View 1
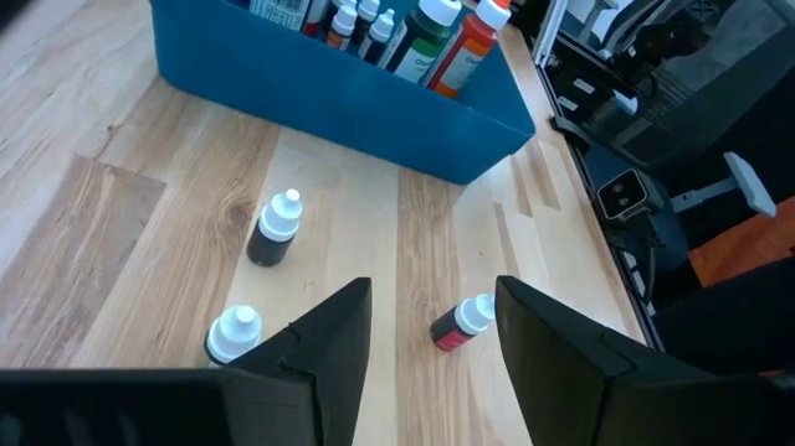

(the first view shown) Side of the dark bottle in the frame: left.
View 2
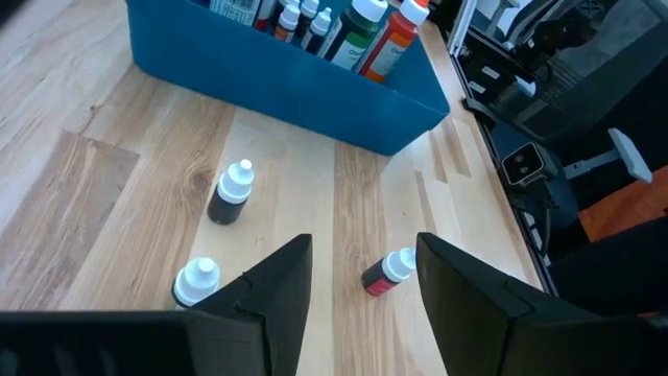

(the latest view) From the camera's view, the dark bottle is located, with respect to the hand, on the left.
